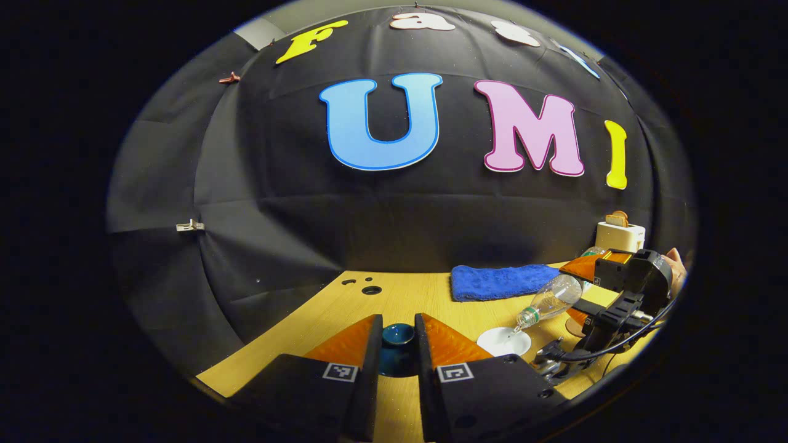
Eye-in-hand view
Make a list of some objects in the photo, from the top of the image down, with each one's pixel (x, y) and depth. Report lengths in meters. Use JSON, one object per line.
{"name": "blue letter U", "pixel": [351, 141], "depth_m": 0.440}
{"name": "blue towel", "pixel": [467, 283], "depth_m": 0.465}

